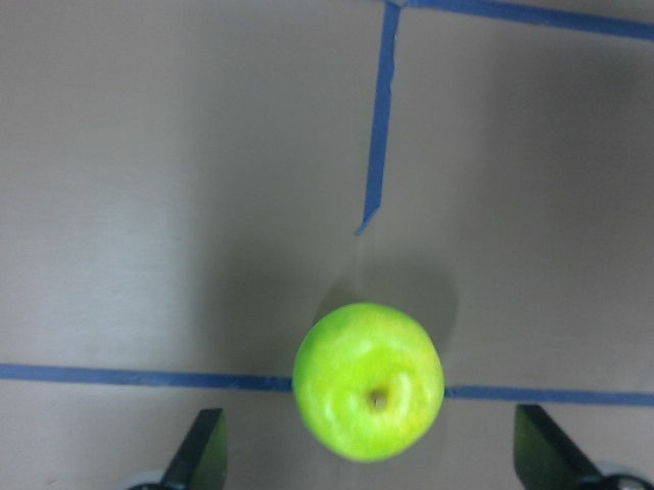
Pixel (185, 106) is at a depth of 295 mm.
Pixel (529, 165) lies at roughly 320 mm from the camera.
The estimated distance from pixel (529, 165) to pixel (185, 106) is 227 mm.
